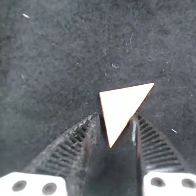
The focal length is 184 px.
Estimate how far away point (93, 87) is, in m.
0.115
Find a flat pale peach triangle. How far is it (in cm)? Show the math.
Location: (120, 104)
Edges: (99, 93), (132, 115)
Size in pixels = √((132 − 99)² + (115 − 93)²) = 40 px
True size ≈ 2.6 cm
Depth = focal length × true size / size in pixels = 184 × 2.6 / 40 = 12.0 cm
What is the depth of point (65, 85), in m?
0.113
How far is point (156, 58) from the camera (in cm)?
11.7
